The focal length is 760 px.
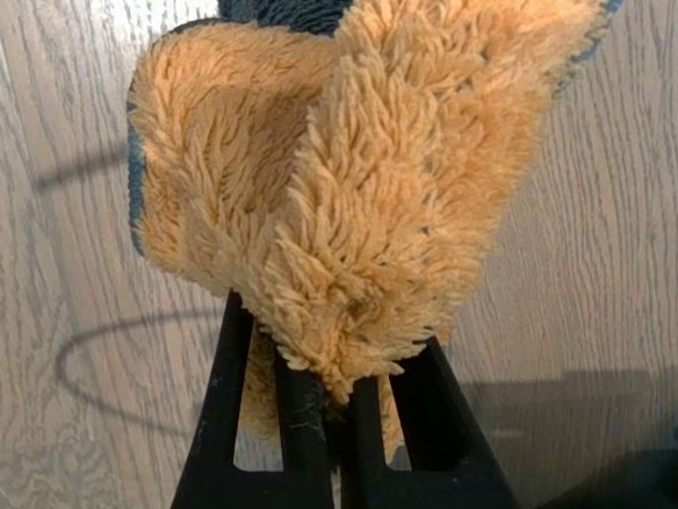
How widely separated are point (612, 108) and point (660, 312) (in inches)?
6.18

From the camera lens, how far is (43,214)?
0.496 m

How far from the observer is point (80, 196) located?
49.3cm

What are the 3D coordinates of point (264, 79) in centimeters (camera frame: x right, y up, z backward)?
(-1.2, 2.7, -11.6)

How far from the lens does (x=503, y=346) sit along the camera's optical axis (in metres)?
0.570

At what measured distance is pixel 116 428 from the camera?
568 mm

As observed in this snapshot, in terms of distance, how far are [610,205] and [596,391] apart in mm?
147

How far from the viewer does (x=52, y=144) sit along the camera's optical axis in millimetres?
478

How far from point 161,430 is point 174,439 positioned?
0.013 meters

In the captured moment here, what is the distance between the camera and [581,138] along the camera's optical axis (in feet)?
1.681

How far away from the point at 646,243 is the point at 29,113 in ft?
1.375

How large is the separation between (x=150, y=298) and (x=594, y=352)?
1.064ft

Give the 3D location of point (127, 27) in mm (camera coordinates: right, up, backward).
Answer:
(-130, 138, -455)

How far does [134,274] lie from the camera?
518 mm

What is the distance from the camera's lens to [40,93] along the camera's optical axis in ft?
1.522

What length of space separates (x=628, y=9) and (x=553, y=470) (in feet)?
1.125

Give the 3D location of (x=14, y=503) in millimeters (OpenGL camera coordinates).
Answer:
(-266, -204, -590)

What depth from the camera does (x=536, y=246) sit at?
1.774ft
